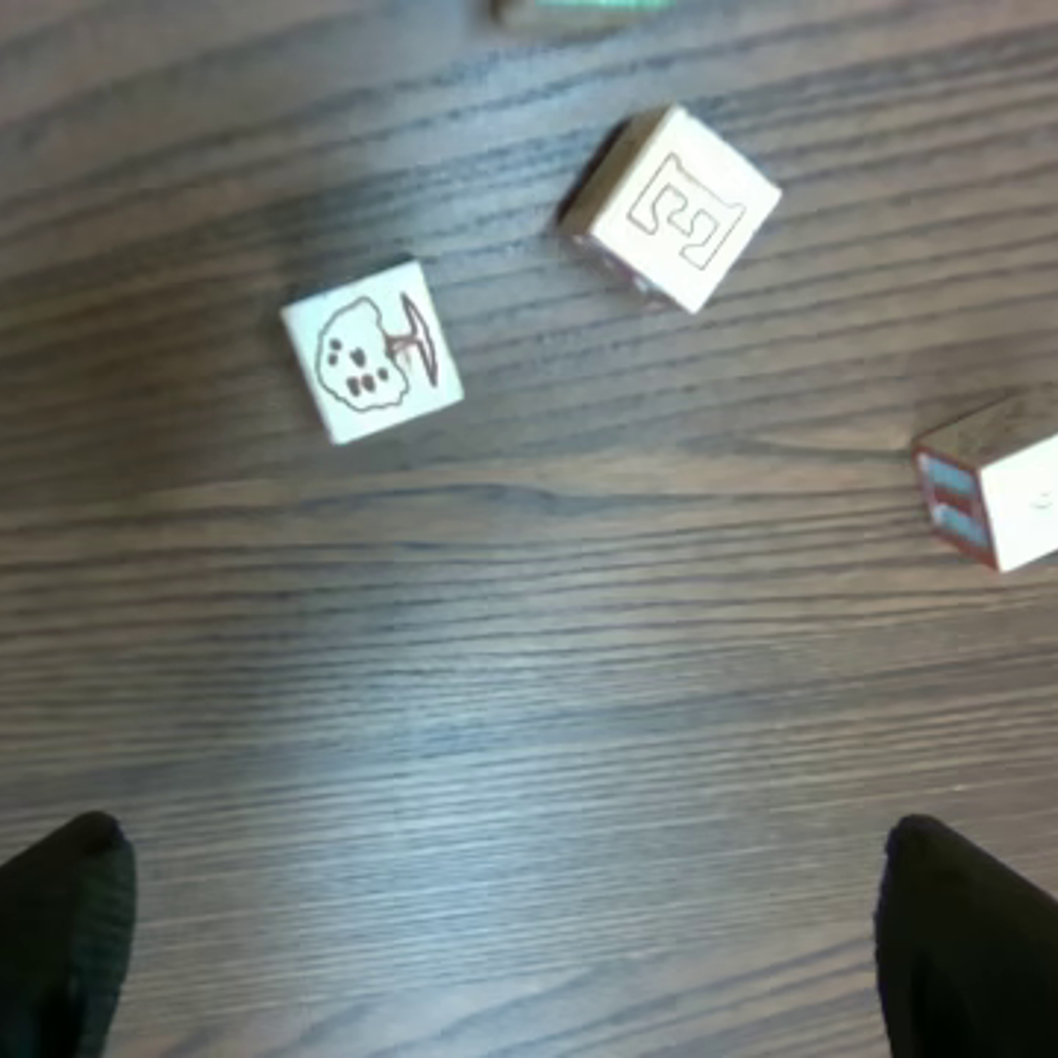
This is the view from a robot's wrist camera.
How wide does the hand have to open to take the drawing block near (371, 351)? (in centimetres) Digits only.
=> 2.9
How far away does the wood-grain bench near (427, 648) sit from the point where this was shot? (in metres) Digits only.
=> 0.251
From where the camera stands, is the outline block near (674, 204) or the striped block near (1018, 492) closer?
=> outline block
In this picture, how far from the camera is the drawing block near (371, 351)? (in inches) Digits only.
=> 7.7
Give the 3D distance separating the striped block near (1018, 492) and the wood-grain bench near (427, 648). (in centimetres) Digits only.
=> 15.0
